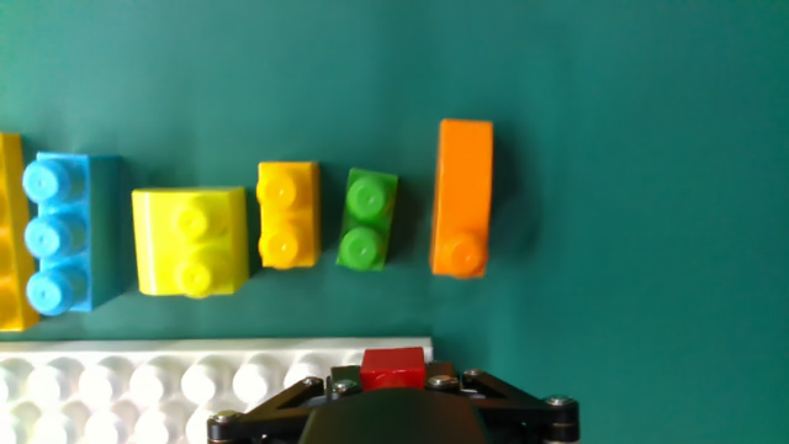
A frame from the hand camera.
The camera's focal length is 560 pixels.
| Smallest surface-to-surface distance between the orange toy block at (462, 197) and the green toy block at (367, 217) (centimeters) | 2.4 centimetres |
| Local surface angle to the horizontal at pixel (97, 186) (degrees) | 87° |
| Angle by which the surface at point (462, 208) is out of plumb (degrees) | 79° |
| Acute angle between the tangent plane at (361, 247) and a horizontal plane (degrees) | 5° |
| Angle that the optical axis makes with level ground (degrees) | 82° |
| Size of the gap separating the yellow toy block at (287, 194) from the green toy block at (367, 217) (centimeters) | 1.2 centimetres |
